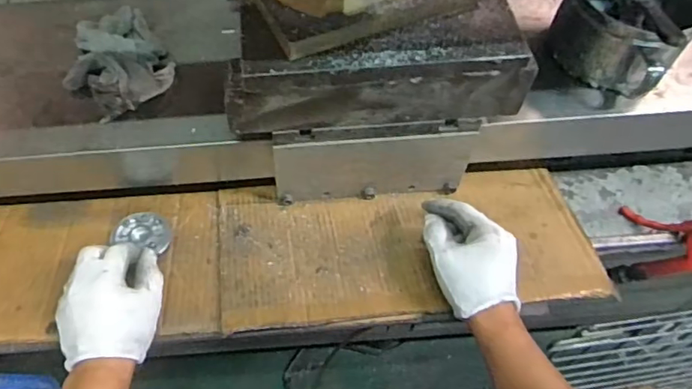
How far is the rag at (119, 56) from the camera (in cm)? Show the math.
Edge pixels: (79, 21), (136, 109)
Physical size ≈ 11.6 cm
Size in pixels = sqrt((136 - 79)^2 + (109 - 21)^2) = 105 px
Focal length ≈ 540 px
Distance from the camera = focal length * physical size / size in pixels = 540 * 11.6 / 105 = 59.7 cm
